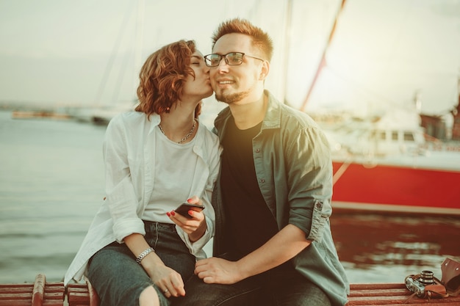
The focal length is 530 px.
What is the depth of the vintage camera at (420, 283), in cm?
291.2
